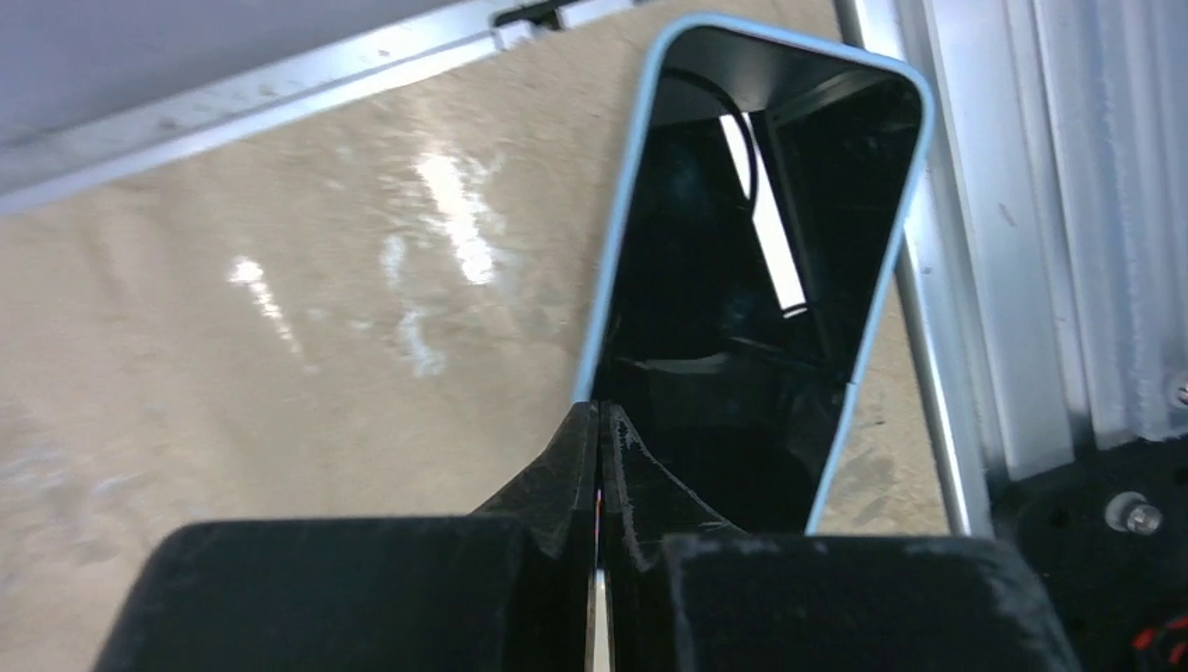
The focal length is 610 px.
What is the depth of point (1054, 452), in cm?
18.9
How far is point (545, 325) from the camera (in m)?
0.17
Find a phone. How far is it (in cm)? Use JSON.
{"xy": [781, 122], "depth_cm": 15.0}
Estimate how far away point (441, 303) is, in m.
0.16
